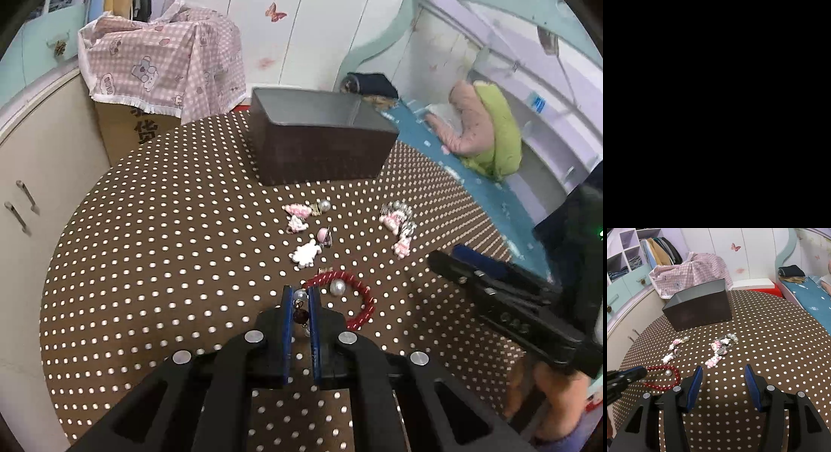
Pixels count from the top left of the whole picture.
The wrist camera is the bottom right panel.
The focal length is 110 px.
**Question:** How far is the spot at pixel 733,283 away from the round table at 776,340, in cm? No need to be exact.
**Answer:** My estimate is 133 centimeters.

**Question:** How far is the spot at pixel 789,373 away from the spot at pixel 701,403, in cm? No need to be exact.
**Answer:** My estimate is 13 centimeters.

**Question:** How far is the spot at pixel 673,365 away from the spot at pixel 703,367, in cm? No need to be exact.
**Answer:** My estimate is 6 centimeters.

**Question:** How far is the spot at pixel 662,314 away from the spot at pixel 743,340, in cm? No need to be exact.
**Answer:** My estimate is 99 centimeters.

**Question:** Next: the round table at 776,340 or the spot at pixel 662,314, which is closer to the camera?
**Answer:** The round table at 776,340, it seems.

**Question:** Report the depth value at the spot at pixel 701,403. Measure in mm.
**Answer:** Looks like 124 millimeters.

